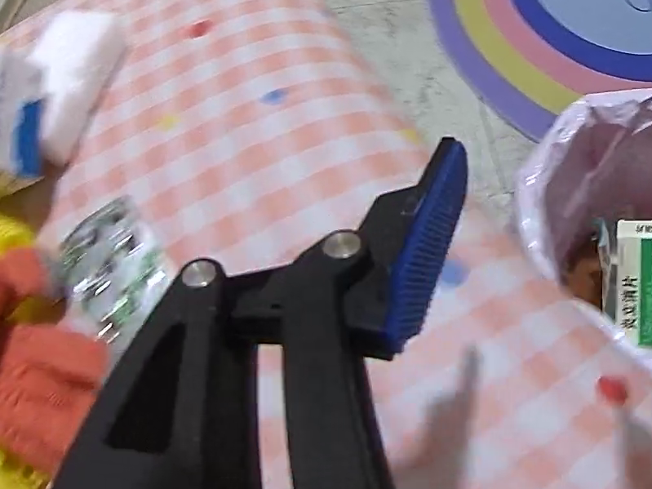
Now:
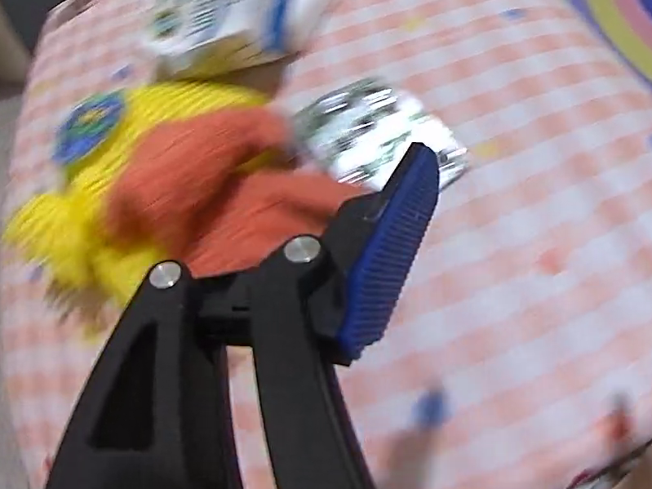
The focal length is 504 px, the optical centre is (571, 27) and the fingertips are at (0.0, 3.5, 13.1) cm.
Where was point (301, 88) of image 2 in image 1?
[66, 211]
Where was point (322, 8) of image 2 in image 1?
[88, 106]
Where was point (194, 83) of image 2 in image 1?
out of view
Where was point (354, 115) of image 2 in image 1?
[99, 252]
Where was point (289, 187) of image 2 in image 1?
[40, 348]
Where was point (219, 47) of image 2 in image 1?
out of view
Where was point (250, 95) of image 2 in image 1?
[14, 229]
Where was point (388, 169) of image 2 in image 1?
[131, 323]
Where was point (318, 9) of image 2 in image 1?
[81, 109]
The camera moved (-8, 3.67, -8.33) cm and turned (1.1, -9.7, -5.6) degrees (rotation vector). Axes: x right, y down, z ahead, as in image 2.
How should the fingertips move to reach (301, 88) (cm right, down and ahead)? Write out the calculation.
Match in image 1: (66, 211)
Lens distortion: too large to triangulate
Depth ≈ 26.9 cm
Right of the camera ≈ -16.2 cm
Down from the camera ≈ 3.6 cm
Offset = (right, down, depth) - fingertips = (-16.2, 3.6, 26.9) - (0.0, 3.5, 13.1) = (-16.2, 0.1, 13.8) cm
Would the fingertips close on that exact spot? no
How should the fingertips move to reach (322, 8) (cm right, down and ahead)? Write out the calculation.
Match in image 1: (88, 106)
Lens distortion: too large to triangulate
Depth ≈ 30.9 cm
Right of the camera ≈ -16.7 cm
Down from the camera ≈ -1.3 cm
Offset = (right, down, depth) - fingertips = (-16.7, -1.3, 30.9) - (0.0, 3.5, 13.1) = (-16.7, -4.8, 17.8) cm
Would the fingertips close on that exact spot? no
